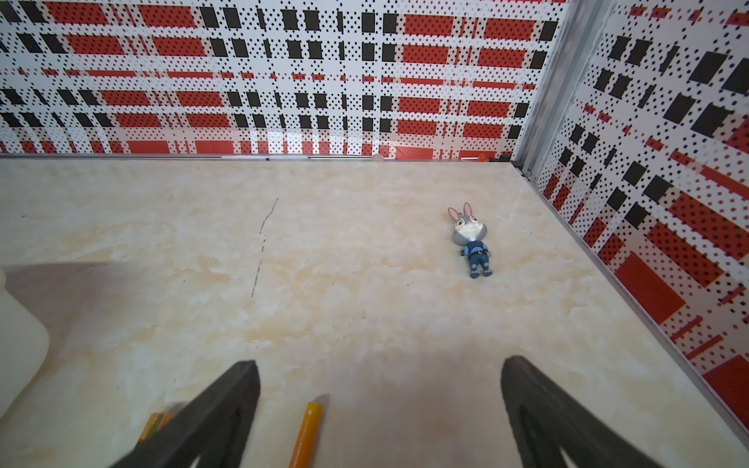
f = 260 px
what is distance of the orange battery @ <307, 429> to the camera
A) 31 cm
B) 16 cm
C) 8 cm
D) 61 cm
B

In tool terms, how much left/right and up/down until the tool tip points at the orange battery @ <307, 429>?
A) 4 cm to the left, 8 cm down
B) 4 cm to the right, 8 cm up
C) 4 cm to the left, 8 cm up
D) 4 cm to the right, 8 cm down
A

